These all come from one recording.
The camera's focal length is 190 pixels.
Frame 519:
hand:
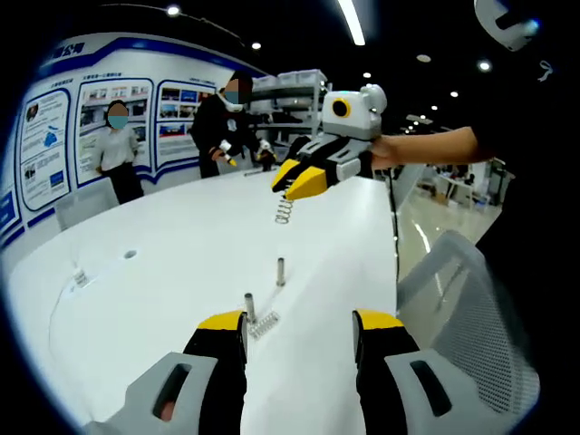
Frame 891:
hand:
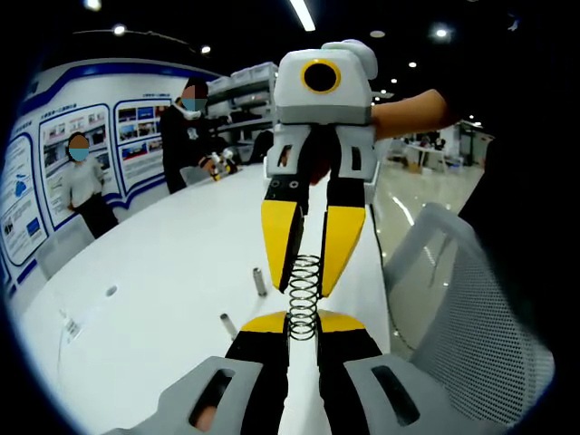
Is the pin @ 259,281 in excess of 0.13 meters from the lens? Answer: Yes
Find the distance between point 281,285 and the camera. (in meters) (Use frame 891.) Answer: Approx. 0.092 meters
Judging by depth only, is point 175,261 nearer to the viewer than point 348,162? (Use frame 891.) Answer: No
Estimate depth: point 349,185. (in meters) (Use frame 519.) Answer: Approx. 1.242 meters
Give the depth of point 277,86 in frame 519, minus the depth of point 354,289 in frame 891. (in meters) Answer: 1.822 meters
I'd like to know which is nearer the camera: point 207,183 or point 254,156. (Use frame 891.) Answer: Point 207,183
